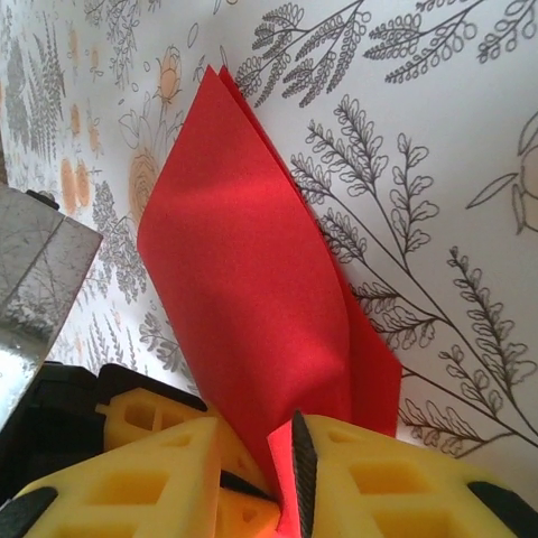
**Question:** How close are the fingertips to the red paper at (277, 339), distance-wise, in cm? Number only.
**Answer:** 3.4

